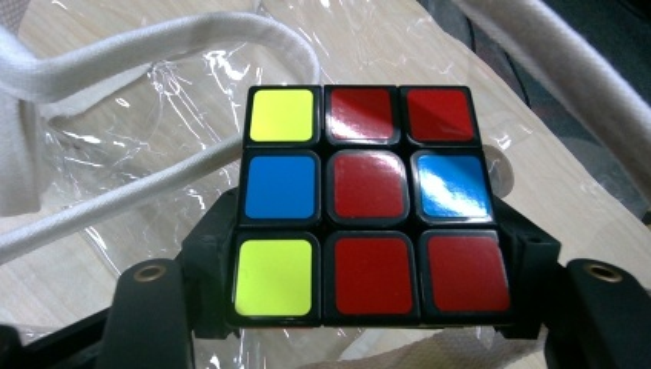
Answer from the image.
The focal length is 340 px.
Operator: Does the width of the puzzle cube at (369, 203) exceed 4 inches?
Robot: Nope.
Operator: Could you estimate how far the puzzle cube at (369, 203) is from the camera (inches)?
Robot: The puzzle cube at (369, 203) sits about 3.1 inches away.
